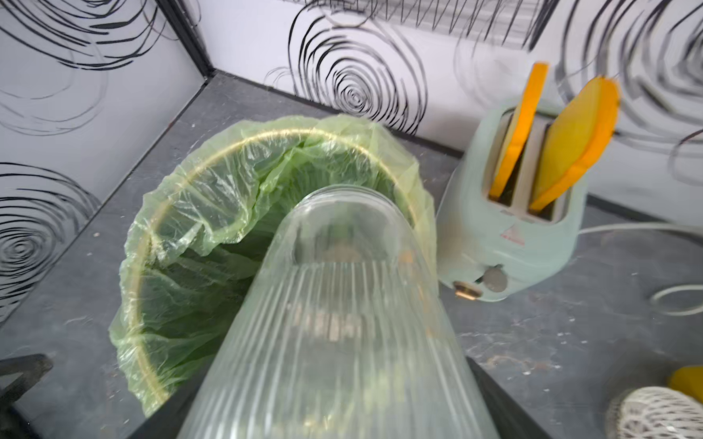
[request] I need to know: is the spot at pixel (149, 375) over 69 mm from the camera? Answer yes or no.
[reply] yes
[request] I need to know: is the spot at pixel (603, 218) over 200 mm from the camera? Answer yes or no.
[reply] yes
[request] I need to know: is the spot at pixel (534, 210) over 100 mm from the camera? Answer yes or no.
[reply] yes
[request] I need to know: is the spot at pixel (42, 403) over 300 mm from the camera? Answer yes or no.
[reply] yes
[request] I need to know: is the spot at pixel (133, 263) over 100 mm from the camera? Answer yes or no.
[reply] yes
[request] I need to know: is the spot at pixel (161, 356) over 400 mm from the camera? Answer yes or no.
[reply] no
[request] Judging from the image, how far is the spot at pixel (133, 263) from the spot at pixel (488, 49), in mm? Tell me briefly.
[reply] 490 mm or so.
[request] What's the z-distance of the spot at pixel (488, 49) from the camera, in mm? Tell me briefly.
[reply] 396 mm, roughly.
